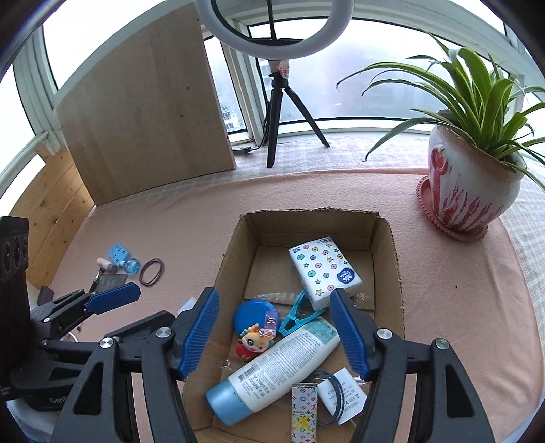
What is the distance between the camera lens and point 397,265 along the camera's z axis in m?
0.168

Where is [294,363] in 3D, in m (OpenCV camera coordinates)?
(0.019, 0.113, 0.164)

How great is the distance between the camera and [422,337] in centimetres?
17.1

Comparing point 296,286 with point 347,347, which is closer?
point 347,347

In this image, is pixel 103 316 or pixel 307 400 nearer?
pixel 307 400

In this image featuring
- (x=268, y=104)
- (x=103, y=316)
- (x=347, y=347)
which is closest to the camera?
(x=347, y=347)

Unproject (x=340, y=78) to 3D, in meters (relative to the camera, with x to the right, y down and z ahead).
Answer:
(0.164, -0.391, 0.392)

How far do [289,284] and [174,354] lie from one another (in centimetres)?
18.9

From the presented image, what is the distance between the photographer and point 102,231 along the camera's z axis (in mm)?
428

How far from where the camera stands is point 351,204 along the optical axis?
1.021 ft

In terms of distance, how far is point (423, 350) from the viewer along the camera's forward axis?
60 mm

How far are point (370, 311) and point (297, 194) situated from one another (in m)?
0.219

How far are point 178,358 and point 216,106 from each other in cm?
42.4

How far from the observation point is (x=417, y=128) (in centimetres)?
42.1

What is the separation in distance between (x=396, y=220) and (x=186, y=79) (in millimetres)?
460

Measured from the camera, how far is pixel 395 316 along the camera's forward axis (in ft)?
0.495

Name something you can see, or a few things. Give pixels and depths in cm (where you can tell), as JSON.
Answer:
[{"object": "blue clip", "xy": [296, 314], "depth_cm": 21.0}, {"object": "ring-light tripod", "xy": [276, 112]}, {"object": "star-patterned tissue pack", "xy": [324, 269], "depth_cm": 21.1}, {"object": "patterned lighter", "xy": [303, 406], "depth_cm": 13.6}, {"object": "potted plant", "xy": [470, 191]}, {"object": "toy keychain", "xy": [254, 341], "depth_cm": 17.9}]

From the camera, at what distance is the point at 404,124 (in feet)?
0.373
